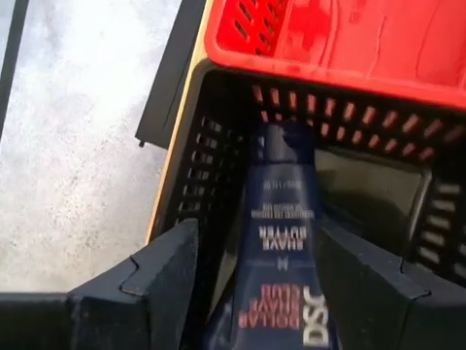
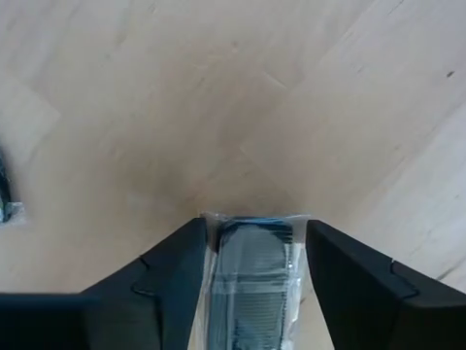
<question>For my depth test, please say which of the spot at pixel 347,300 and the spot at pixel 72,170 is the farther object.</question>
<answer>the spot at pixel 72,170</answer>
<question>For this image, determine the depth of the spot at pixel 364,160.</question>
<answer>4 inches</answer>
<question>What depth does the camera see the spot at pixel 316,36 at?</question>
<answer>4 inches</answer>
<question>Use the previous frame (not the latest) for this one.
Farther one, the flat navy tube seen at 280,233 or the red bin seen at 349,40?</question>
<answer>the red bin</answer>
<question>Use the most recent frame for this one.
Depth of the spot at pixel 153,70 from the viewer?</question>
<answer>4 inches</answer>
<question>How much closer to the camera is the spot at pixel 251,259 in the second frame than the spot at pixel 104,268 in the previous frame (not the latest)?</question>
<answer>41 inches</answer>
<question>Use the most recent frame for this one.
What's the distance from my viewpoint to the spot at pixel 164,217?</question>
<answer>4 inches</answer>
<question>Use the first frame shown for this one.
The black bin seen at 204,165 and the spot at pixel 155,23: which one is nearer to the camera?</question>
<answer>the black bin seen at 204,165</answer>
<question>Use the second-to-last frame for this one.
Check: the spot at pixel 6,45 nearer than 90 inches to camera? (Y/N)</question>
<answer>Y</answer>
